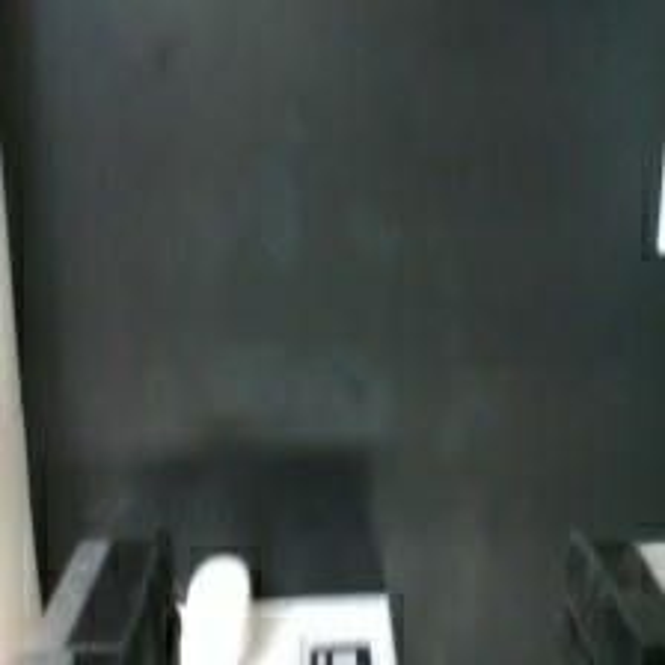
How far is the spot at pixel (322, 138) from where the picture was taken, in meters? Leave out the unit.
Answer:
0.150
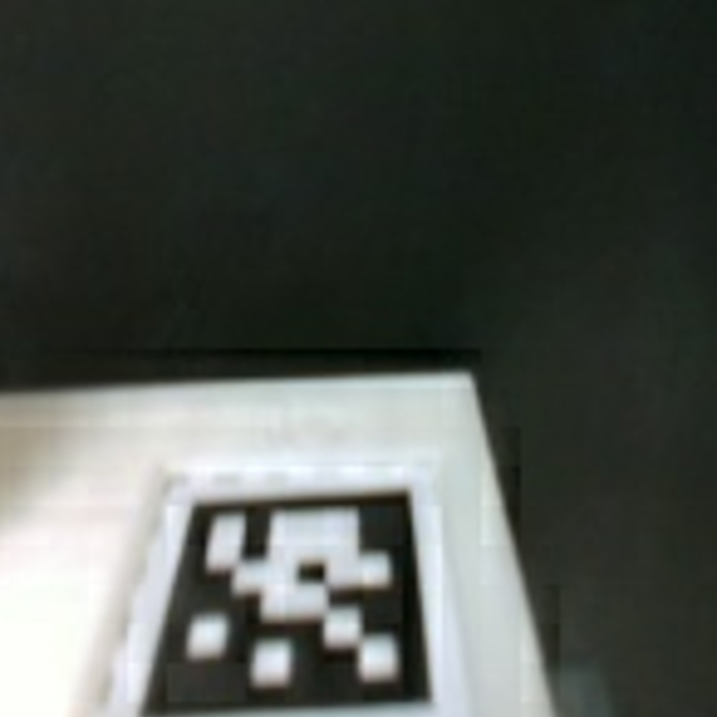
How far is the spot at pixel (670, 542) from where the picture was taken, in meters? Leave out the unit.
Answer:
0.111
